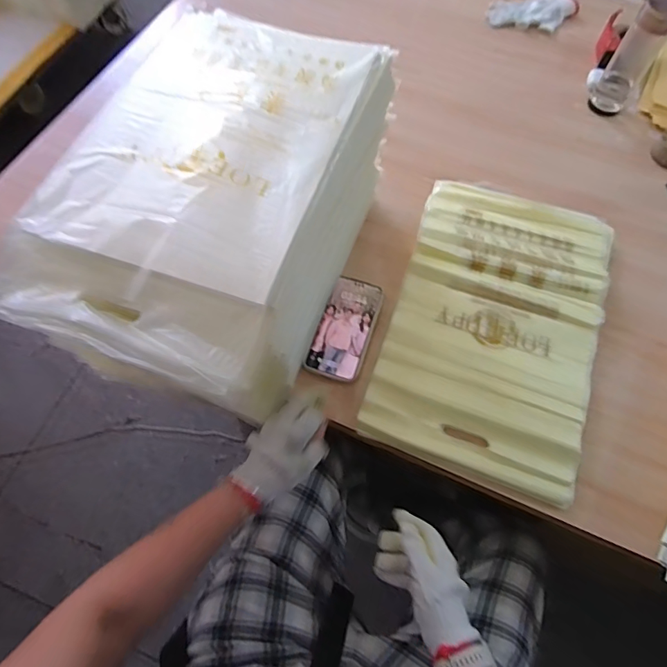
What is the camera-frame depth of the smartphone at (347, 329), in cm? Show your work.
Opposite edges: (364, 282), (328, 378)
Real span parallel to the image plane ~ 15.8 cm
Span in pixels = sqrt((364 - 328)**2 + (378 - 282)**2) = 103 px
Focal length ~ 440 px
Distance = focal length * real span / span in pixels = 440 * 15.8 / 103 = 67.5 cm
